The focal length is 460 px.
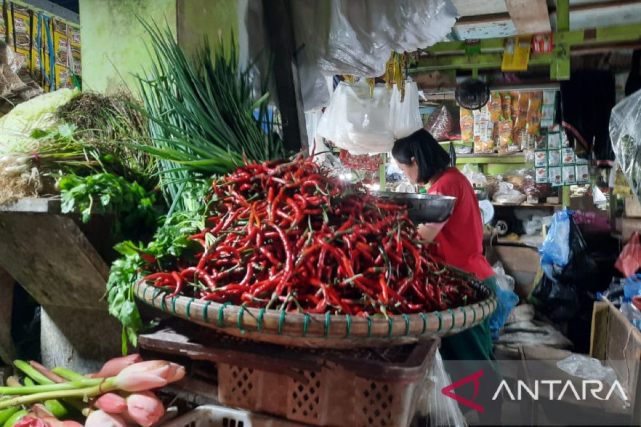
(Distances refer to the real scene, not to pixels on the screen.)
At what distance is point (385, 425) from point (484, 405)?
213 cm

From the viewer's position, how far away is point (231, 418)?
1.27 m

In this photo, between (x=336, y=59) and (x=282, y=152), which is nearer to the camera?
(x=282, y=152)

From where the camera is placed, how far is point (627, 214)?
15.2 feet

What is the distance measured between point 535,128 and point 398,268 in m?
5.84

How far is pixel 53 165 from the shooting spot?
1.66 meters

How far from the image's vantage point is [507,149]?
7.12 meters

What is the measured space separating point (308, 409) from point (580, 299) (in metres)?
4.85

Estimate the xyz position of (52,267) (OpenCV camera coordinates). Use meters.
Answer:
(-1.02, 0.21, 1.73)

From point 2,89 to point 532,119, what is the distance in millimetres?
6043

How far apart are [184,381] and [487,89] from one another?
4.71 m

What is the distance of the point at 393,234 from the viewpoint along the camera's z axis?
1.31 meters

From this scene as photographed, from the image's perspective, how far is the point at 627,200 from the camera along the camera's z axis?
4547 millimetres

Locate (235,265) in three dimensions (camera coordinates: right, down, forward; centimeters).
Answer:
(-23, 14, 125)

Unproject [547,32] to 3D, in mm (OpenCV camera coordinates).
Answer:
(2020, -1612, 4047)

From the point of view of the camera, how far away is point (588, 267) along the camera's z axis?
16.3ft

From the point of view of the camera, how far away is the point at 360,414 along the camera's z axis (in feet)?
3.51

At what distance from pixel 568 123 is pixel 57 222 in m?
5.26

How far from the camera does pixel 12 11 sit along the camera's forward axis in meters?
3.98

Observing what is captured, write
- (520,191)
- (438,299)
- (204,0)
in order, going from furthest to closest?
(520,191) → (204,0) → (438,299)

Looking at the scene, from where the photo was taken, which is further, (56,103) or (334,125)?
(334,125)

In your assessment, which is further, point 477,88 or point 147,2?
point 477,88

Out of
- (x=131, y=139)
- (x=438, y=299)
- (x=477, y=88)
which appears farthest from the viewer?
(x=477, y=88)
